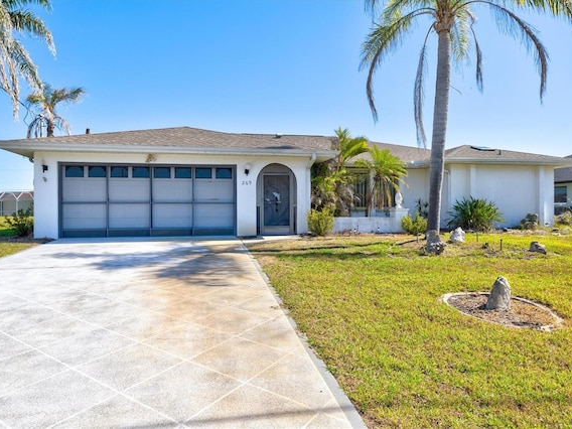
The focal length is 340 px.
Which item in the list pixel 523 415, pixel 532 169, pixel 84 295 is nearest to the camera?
pixel 523 415

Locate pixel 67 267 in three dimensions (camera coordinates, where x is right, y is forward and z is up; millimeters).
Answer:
(-4477, 6933, -1083)

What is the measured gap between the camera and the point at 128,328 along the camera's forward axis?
376 centimetres

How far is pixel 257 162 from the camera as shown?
12285 mm

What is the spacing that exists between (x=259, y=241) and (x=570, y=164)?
14760 mm

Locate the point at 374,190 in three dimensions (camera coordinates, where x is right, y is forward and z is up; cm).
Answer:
(370, 1454, 100)

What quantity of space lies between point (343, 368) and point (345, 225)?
10.3 meters

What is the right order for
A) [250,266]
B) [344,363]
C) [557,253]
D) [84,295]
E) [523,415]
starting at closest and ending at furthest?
[523,415]
[344,363]
[84,295]
[250,266]
[557,253]

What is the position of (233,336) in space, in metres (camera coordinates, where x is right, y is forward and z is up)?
(-0.56, 3.58, -1.28)

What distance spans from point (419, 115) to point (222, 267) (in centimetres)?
794

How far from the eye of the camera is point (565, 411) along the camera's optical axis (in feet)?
7.66

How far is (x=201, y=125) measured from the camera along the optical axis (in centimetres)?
1914

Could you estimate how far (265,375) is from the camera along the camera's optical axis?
9.22 ft

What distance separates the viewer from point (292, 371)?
2.88 m

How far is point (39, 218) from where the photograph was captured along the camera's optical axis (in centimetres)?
1109

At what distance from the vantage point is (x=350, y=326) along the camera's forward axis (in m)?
3.79

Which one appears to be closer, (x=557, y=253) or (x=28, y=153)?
(x=557, y=253)

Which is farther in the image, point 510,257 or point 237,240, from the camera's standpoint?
point 237,240

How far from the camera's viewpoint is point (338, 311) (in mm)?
4289

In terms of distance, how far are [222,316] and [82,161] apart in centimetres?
998

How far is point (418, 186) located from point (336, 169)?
15.9 feet

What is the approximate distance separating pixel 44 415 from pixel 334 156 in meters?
11.3
